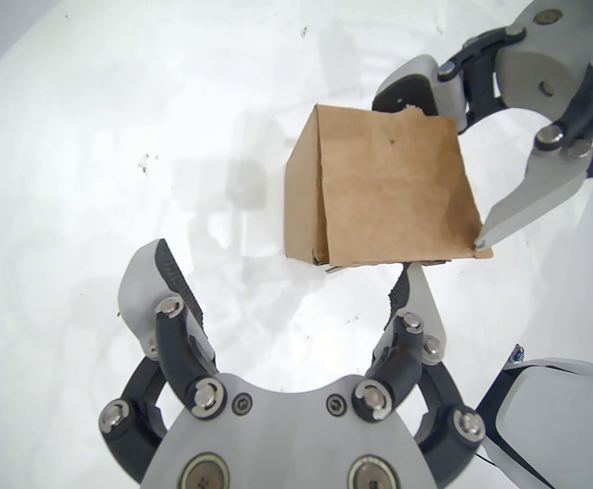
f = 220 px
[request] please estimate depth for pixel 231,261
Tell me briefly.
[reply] Seen from the camera, pixel 231,261 lies at a depth of 180 mm.
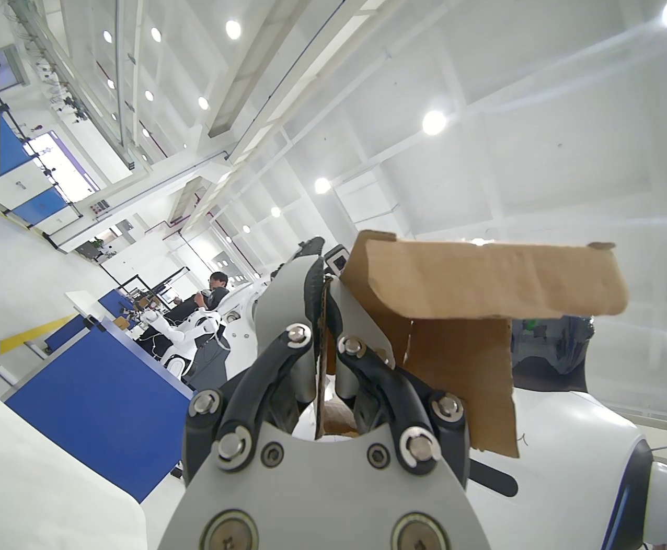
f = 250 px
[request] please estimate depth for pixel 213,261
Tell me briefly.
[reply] Seen from the camera, pixel 213,261 lies at a depth of 6915 mm.
